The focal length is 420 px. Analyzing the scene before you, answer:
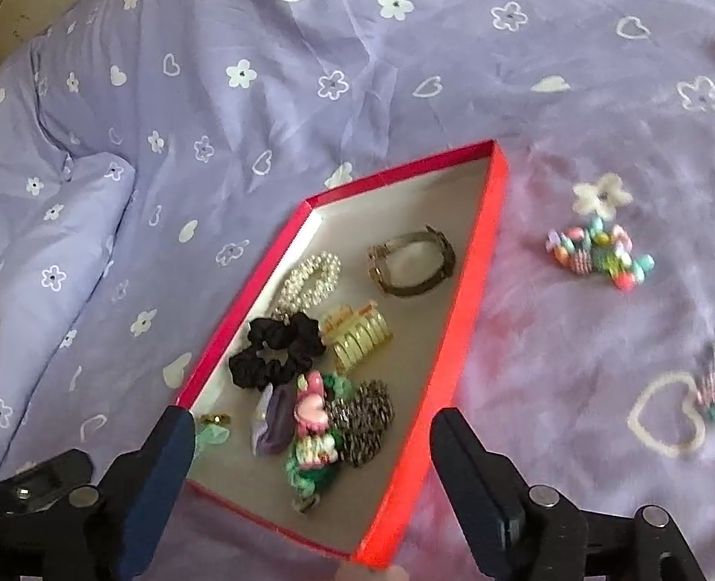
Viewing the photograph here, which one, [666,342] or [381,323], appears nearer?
[666,342]

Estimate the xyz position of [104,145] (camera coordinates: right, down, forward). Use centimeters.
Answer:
(-50.2, -30.1, 70.6)

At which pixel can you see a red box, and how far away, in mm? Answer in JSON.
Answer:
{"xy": [471, 270], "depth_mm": 221}

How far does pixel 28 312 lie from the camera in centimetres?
52.3

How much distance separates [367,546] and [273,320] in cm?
20.0

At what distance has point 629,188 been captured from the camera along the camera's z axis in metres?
0.221

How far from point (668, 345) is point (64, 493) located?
0.918ft

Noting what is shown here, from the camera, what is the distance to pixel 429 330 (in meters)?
0.241

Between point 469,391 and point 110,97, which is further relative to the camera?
point 110,97

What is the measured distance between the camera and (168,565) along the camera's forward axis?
0.585ft

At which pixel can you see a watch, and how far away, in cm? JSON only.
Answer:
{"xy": [413, 259], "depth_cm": 29.5}

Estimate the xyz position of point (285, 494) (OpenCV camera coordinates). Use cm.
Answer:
(-3.8, 11.3, 21.1)

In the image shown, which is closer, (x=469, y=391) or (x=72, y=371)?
(x=469, y=391)

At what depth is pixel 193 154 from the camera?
616mm

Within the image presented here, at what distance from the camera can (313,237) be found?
405 millimetres

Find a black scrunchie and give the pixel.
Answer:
[275,355]

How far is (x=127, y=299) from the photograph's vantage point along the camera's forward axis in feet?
1.745

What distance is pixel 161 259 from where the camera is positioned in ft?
1.796

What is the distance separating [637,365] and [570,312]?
4.9 cm

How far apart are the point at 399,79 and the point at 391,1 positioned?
0.359 ft
